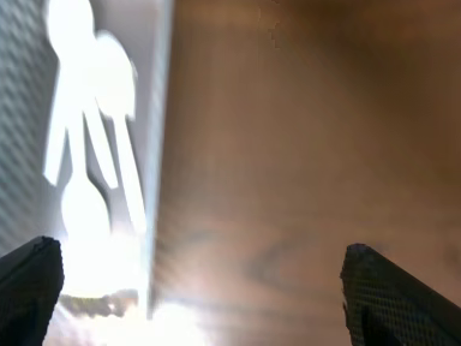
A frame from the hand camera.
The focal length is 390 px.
lateral delta fingertips to the white spoon located at (115, 94) About 2.9 inches to the left.
tcp to the white utensil handle located at (132, 185) along the approach axis, how far Something like 8.5 inches.
How far forward along the tool axis does the white spoon located at (115, 94) sit relative to the gripper's fingertips? Estimated 9.8 inches.
